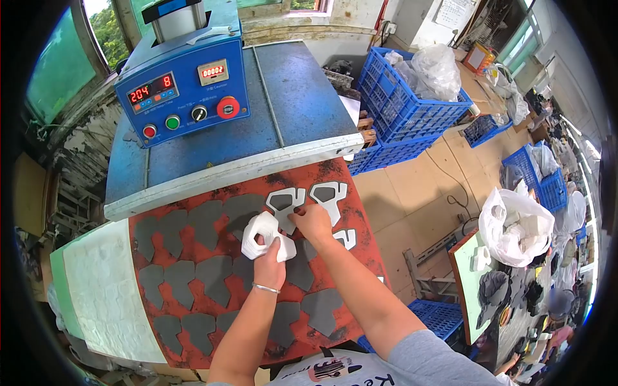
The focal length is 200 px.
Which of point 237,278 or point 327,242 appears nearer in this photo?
point 327,242

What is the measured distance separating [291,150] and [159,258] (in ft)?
1.50

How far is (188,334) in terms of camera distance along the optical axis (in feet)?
1.05

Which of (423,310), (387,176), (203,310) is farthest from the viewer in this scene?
(387,176)

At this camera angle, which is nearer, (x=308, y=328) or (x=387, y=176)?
(x=308, y=328)

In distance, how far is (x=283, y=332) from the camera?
0.38 meters

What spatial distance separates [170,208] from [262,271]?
0.32 metres

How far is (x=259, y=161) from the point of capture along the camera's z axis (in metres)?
0.40

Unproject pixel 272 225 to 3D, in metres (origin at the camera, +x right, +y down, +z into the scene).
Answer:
(-0.094, 0.091, 0.441)

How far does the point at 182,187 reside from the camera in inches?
13.83

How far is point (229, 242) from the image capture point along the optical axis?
0.44 meters

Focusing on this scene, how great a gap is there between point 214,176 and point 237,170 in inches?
2.03

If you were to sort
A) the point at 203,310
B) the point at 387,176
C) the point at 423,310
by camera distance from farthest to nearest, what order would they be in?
the point at 387,176 → the point at 423,310 → the point at 203,310

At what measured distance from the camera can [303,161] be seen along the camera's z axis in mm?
436

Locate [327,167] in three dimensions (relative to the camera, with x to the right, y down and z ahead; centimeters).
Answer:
(4.0, -5.4, 56.2)

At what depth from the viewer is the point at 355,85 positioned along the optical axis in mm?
1186

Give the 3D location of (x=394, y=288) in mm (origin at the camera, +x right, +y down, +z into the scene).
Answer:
(599, 756, 1238)

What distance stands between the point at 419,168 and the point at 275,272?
1.62 m

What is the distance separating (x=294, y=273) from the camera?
1.462 feet

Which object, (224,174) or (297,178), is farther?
(297,178)

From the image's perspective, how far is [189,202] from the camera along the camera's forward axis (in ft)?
1.52

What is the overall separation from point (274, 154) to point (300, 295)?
13.12 inches

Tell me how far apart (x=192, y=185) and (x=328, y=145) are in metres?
0.31
